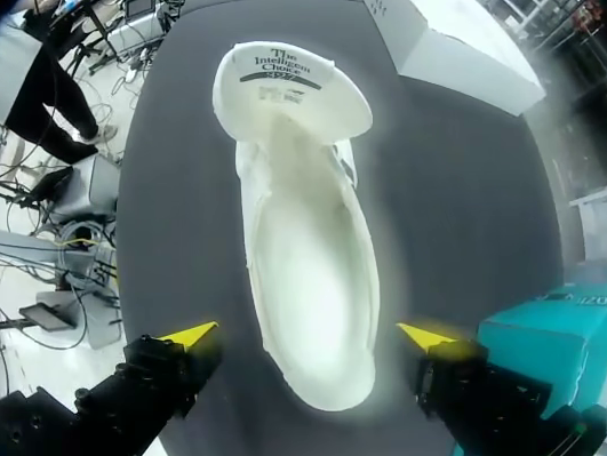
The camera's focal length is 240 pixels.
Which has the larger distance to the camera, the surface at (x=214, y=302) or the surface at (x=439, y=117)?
the surface at (x=439, y=117)
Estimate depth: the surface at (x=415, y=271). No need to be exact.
9 in
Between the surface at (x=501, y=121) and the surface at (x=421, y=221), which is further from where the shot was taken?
the surface at (x=501, y=121)
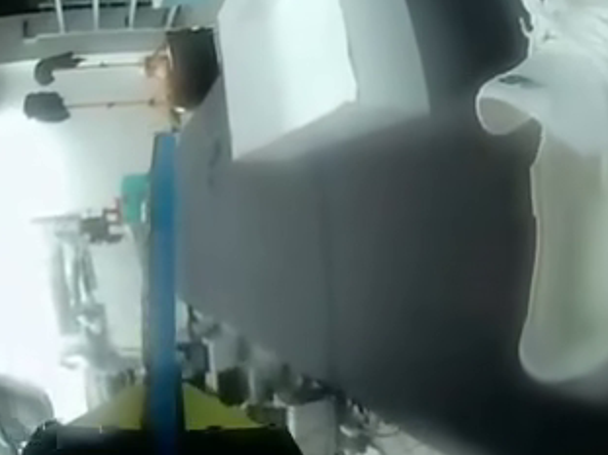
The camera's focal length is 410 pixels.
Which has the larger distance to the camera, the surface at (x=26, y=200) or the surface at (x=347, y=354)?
the surface at (x=26, y=200)
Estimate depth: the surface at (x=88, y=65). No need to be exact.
158 in
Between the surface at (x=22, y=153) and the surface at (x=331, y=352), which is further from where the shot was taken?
the surface at (x=22, y=153)
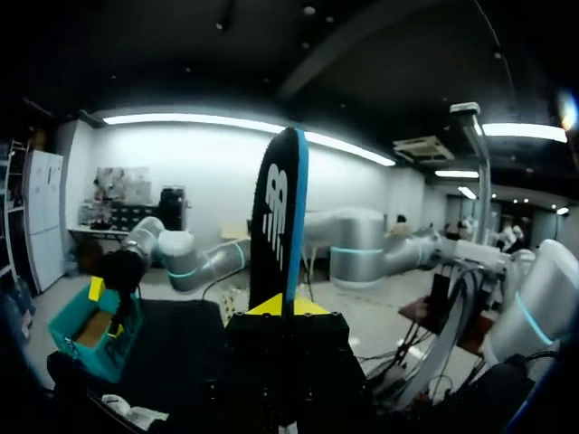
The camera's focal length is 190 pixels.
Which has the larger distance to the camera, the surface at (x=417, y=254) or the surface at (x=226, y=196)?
the surface at (x=226, y=196)
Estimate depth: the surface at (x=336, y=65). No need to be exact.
77 in
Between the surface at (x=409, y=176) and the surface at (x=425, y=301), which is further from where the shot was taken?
the surface at (x=409, y=176)
